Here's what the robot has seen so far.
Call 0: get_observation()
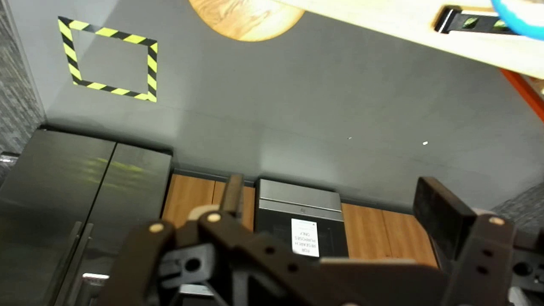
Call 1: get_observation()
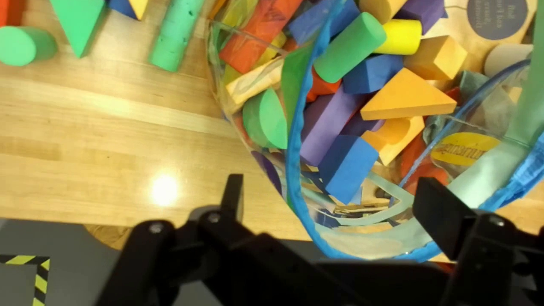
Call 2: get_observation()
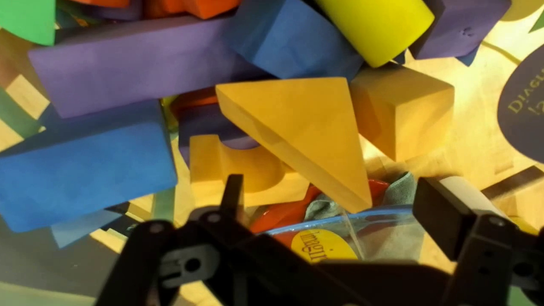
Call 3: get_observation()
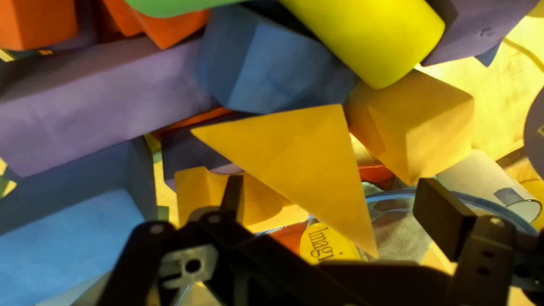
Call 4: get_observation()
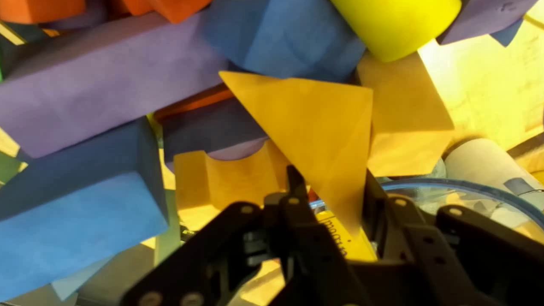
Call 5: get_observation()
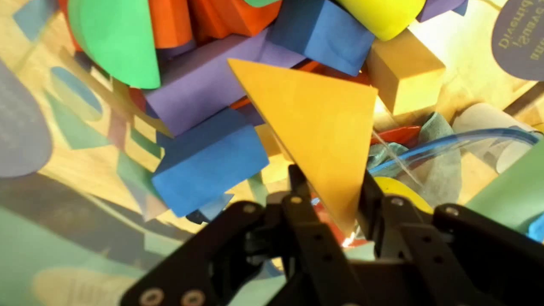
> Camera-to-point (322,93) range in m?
0.16
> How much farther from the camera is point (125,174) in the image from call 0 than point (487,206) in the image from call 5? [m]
1.97
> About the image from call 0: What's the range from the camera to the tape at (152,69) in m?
1.85
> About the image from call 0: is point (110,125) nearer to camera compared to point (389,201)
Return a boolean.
True
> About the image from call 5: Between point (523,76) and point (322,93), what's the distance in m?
0.15
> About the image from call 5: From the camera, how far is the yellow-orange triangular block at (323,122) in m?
0.15
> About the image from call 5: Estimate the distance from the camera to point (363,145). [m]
0.15
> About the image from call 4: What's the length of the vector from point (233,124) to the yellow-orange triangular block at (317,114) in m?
0.07
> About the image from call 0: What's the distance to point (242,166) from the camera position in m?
2.58
